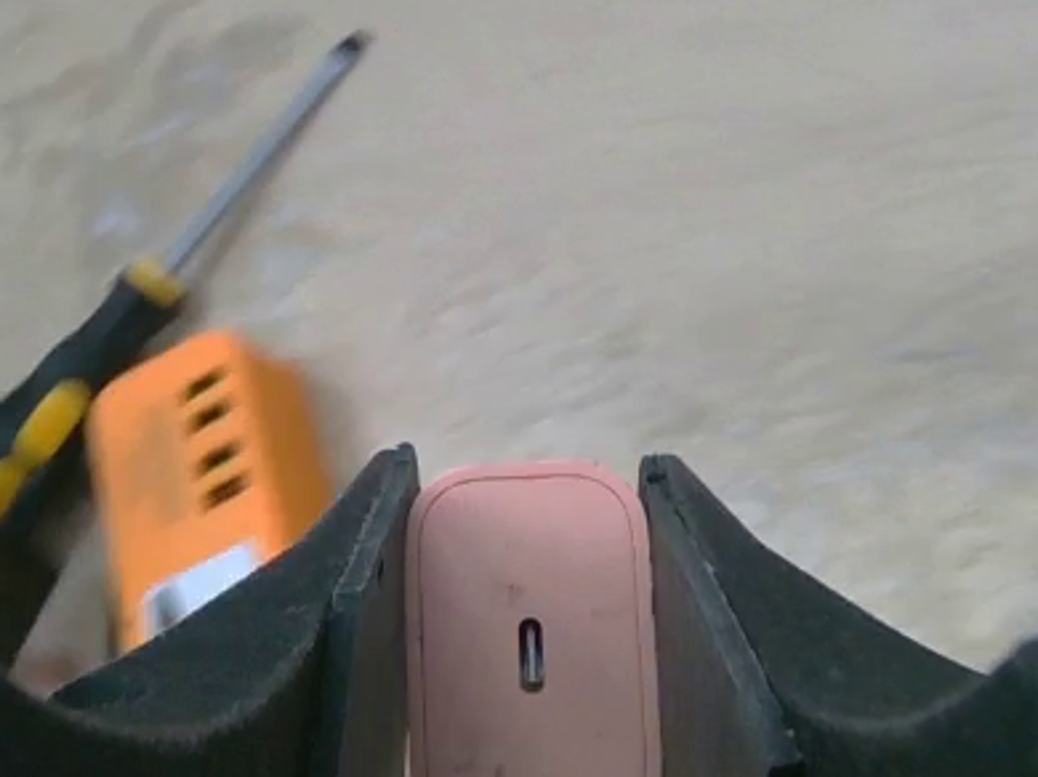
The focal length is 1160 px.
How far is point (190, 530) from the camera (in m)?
0.287
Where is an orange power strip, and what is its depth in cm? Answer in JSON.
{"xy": [208, 480], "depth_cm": 29.1}
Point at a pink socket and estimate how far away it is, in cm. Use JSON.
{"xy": [530, 554], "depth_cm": 12.7}
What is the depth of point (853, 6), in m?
0.312
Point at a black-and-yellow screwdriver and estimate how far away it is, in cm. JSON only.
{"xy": [14, 474], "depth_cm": 32.5}
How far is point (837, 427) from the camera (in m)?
0.270
